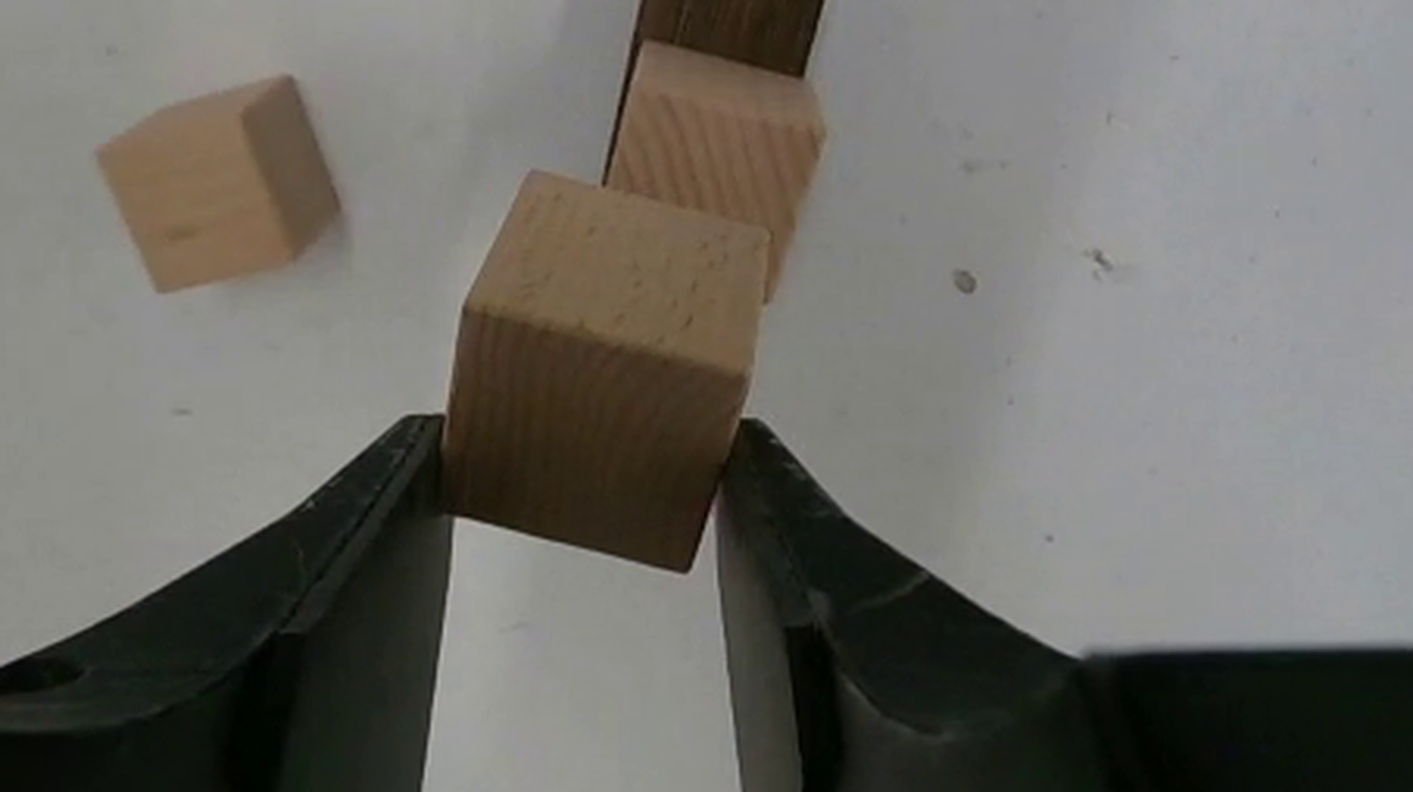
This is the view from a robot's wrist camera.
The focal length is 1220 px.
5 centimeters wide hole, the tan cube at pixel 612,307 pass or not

Yes.

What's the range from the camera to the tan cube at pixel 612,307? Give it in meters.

0.124 meters.

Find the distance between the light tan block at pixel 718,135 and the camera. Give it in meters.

0.178 meters.

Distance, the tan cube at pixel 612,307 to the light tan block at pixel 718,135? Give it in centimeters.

6.2 centimeters.

